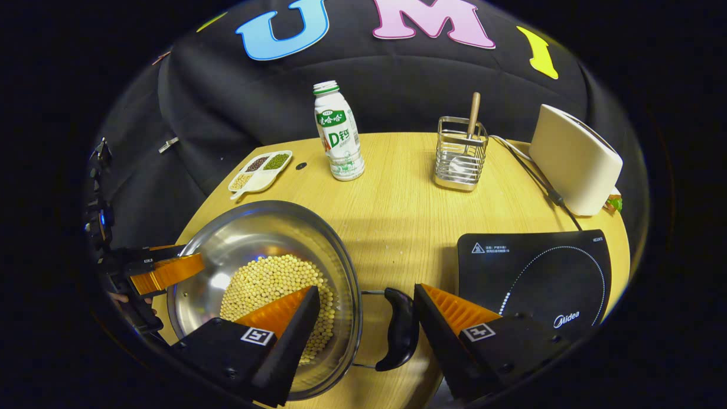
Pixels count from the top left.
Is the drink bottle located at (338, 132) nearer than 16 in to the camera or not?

yes

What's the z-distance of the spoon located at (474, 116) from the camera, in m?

That's 0.261 m.

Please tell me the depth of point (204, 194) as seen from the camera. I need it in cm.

About 71.1 cm.

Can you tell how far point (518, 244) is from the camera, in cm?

It's roughly 14.9 cm from the lens.

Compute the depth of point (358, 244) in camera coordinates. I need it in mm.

254 mm, roughly.

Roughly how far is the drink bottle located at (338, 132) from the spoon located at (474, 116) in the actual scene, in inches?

Close to 9.6 in.

